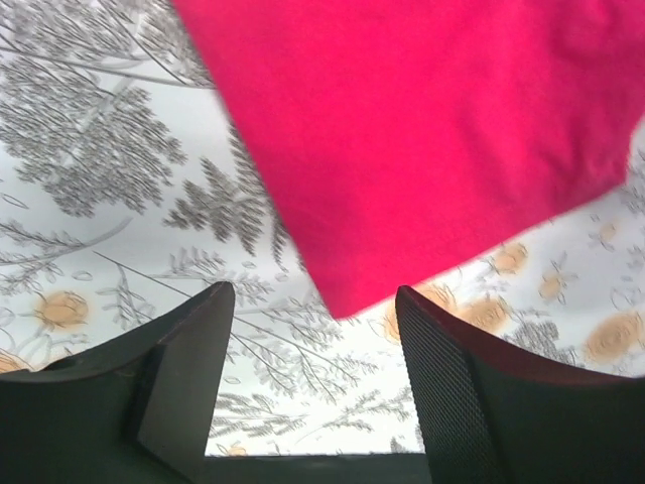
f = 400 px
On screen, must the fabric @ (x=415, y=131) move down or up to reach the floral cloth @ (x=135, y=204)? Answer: down
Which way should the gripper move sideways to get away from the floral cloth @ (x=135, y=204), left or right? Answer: right
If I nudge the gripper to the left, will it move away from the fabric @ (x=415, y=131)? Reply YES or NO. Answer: YES
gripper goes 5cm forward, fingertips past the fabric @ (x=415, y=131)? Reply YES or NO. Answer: NO
